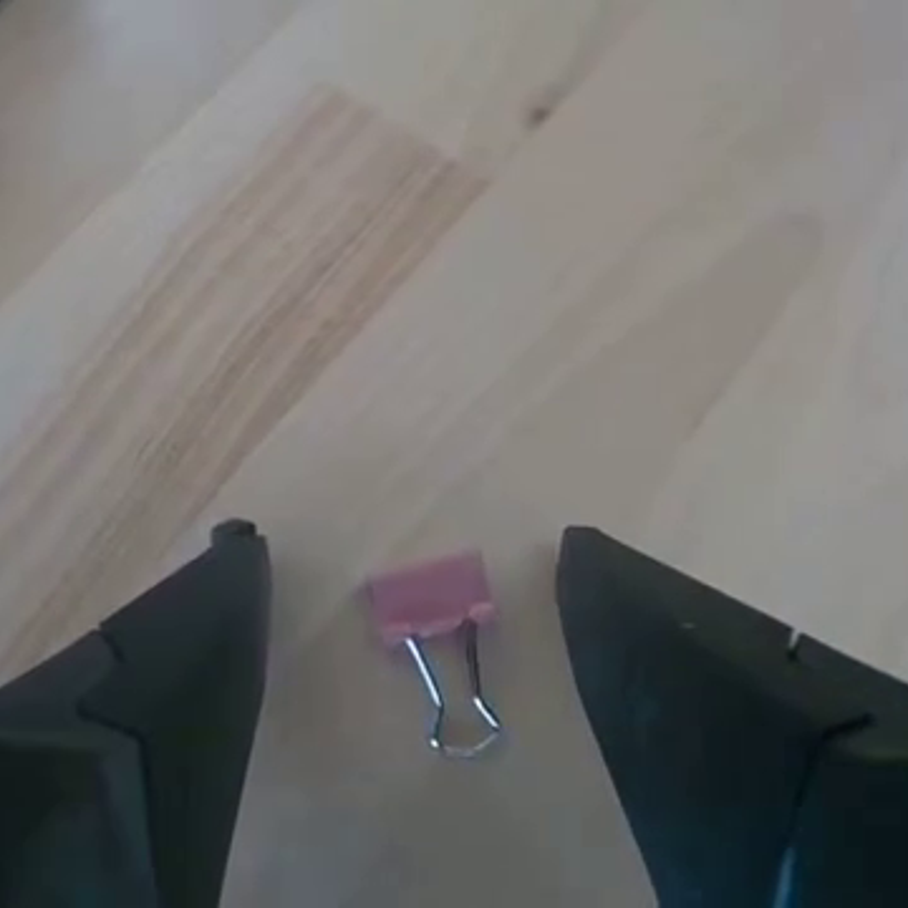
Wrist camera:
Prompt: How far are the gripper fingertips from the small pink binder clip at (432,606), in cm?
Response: 0.2 cm.

